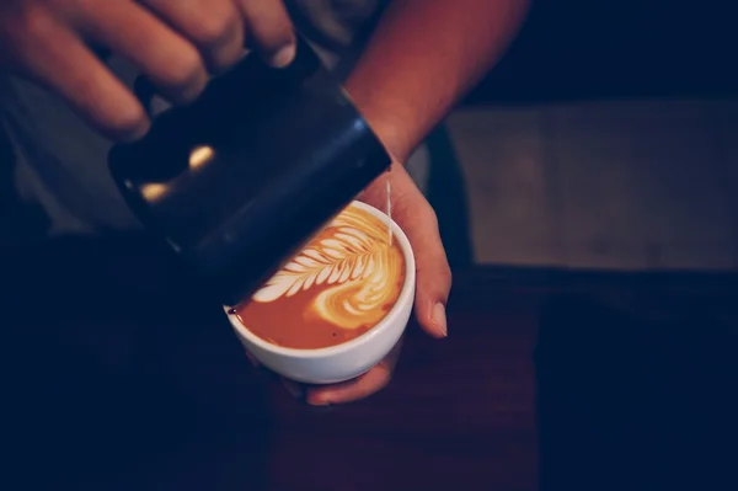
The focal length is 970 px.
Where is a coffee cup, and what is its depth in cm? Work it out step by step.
Position in the image: (331, 297)
Endpoints: (262, 363), (410, 250)
Size in the image = sqrt((410 - 262)^2 + (363 - 250)^2) = 186 px
Physical size ≈ 9.2 cm
Distance from the camera = focal length * physical size / size in the image = 970 * 9.2 / 186 = 48.0 cm
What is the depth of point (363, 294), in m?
0.502
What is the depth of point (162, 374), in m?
0.565
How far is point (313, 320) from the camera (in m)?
0.493
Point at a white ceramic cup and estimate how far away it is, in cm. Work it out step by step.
Position in the image: (348, 351)
Endpoints: (279, 373), (415, 287)
Size in the image = sqrt((415 - 279)^2 + (373 - 287)^2) = 161 px
Physical size ≈ 7.8 cm
Distance from the camera = focal length * physical size / size in the image = 970 * 7.8 / 161 = 47.0 cm
